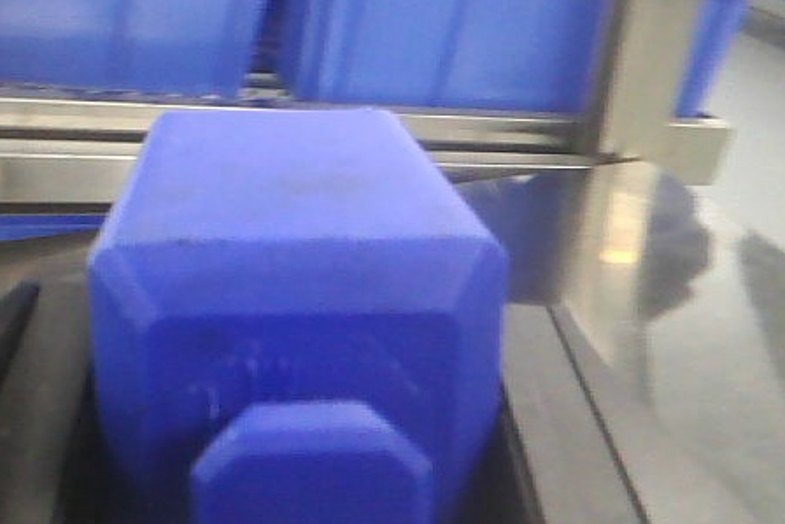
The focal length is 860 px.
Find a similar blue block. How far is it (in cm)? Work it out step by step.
Position in the image: (312, 493)
Edges: (193, 515), (431, 515)
Size in the image = 431 - 193 = 238 px
Real size: about 2.2 cm
Distance from the camera = focal length * real size / size in the image = 860 * 2.2 / 238 = 7.9 cm
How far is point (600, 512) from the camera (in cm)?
7.6
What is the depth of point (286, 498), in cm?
7.6
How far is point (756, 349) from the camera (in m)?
0.547
